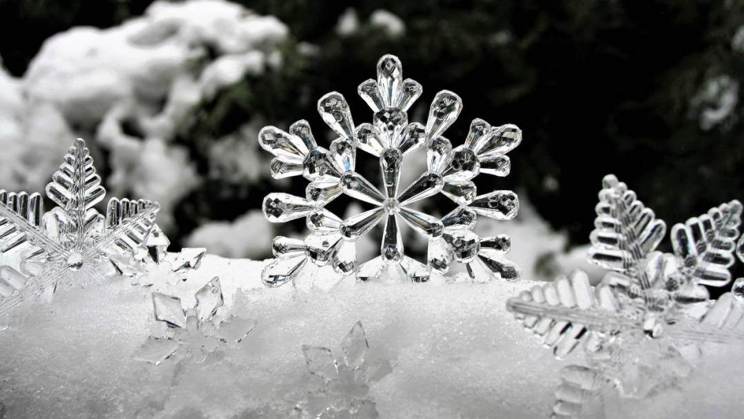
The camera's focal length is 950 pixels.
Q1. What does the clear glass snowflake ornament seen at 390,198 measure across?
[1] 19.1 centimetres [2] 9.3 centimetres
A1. 2

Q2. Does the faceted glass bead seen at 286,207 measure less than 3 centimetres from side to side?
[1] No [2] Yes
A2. 2

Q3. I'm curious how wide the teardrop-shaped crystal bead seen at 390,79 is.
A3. 1.0 centimetres

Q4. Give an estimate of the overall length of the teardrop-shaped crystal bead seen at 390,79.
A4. 2.0 centimetres

